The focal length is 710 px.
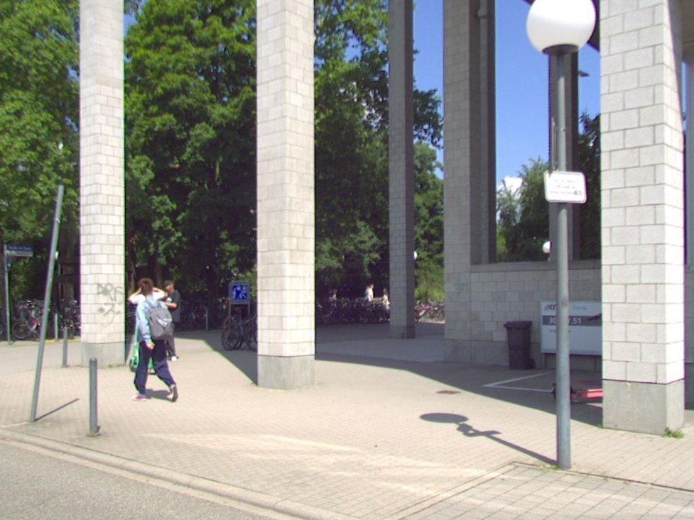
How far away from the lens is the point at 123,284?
48.0ft

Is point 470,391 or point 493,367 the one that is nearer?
point 470,391

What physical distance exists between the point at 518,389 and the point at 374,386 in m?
2.13

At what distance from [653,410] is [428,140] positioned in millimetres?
26307

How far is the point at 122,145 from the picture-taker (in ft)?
48.5

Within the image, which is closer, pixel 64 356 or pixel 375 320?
pixel 64 356

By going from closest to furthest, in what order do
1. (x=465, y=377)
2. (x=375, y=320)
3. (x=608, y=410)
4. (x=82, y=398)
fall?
1. (x=608, y=410)
2. (x=82, y=398)
3. (x=465, y=377)
4. (x=375, y=320)

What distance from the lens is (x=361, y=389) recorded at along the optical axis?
413 inches

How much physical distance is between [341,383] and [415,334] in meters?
12.0

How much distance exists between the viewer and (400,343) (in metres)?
20.1

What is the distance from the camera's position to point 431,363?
14.4 meters

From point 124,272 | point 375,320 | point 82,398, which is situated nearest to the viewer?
point 82,398

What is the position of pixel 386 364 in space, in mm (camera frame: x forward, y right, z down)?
(13995, 778, 2006)

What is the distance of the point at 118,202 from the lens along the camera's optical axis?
48.0ft

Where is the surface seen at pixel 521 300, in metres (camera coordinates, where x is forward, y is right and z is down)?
(14.29, 3.48, 0.80)

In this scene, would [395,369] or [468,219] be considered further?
[468,219]

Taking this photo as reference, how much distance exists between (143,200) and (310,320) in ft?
45.2

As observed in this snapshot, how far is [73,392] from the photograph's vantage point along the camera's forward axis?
34.9ft

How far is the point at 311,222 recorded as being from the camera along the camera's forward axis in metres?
11.2

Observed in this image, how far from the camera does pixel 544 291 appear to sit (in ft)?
45.9

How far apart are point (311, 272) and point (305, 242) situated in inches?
17.8

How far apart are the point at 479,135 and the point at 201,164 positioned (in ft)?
47.3

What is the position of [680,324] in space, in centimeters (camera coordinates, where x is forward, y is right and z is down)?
(748, 344, 65)
